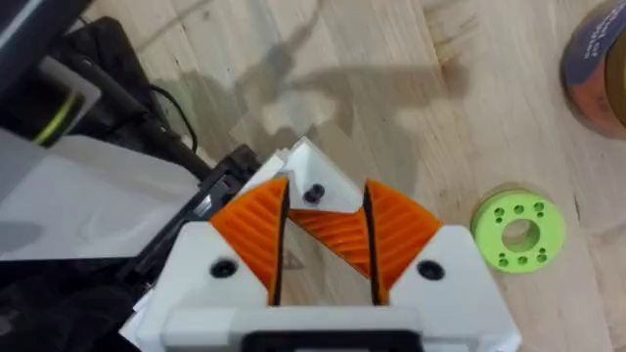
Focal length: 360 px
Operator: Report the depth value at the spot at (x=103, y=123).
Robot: I'd estimate 196 mm.
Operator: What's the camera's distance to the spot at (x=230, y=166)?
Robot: Around 195 mm.
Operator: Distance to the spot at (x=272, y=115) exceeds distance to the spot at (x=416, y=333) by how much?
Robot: Around 278 mm deeper.
